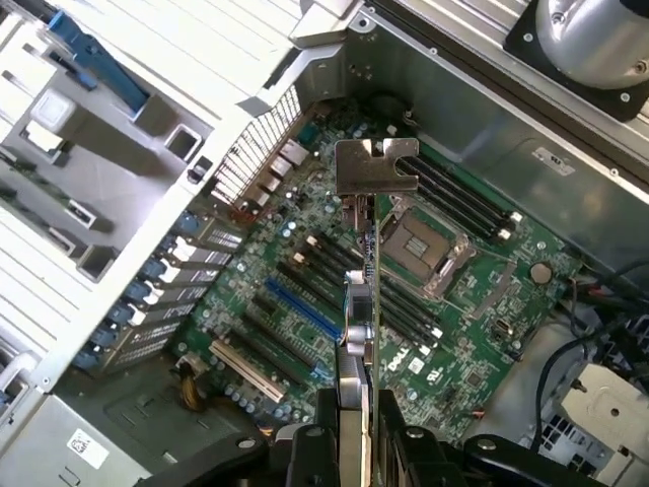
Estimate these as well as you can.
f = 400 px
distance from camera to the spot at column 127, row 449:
25.5 cm
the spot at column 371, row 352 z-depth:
13.4 cm
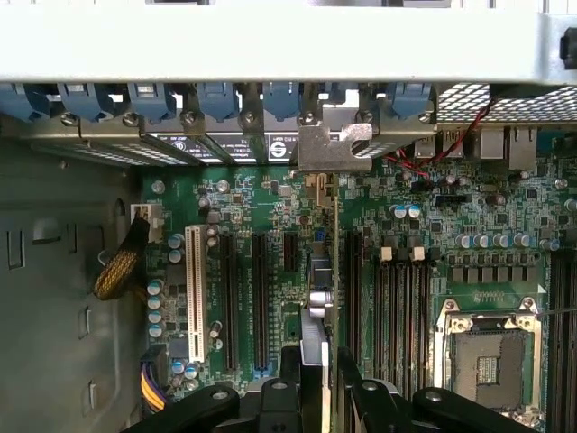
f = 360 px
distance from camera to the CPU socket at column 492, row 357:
24.3 cm
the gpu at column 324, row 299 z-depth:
13.5 cm
